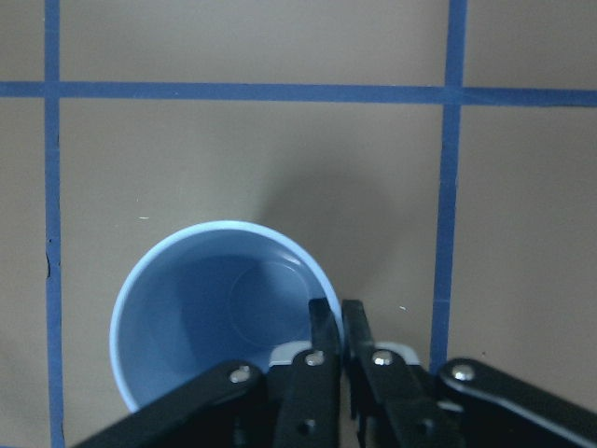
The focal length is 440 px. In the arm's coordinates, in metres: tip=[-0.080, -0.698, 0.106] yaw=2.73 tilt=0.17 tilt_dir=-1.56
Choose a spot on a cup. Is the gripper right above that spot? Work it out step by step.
Cup: at (222, 291)
Spot straight below the gripper: (337, 328)
Gap right in the picture: about -0.061 m
Gap up in the picture: about 0.000 m
Picture right, in the arm's axes = (cos(yaw), sin(yaw)) = (cos(2.73), sin(2.73)) = (-0.916, 0.400)
Picture up, in the arm's axes = (-sin(yaw), cos(yaw)) = (-0.400, -0.916)
Move = gap right * picture right + gap up * picture up = -0.061 * (-0.916, 0.400) + 0.000 * (-0.400, -0.916) = (0.056, -0.024) m
Goal = tip + move = (-0.080, -0.698) + (0.056, -0.024) = (-0.024, -0.722) m
Length of the move = sqrt(0.056^2 + (-0.024)^2) = 0.061 m
Lined up (within 0.02 m)? 0.061 >= 0.02, so no
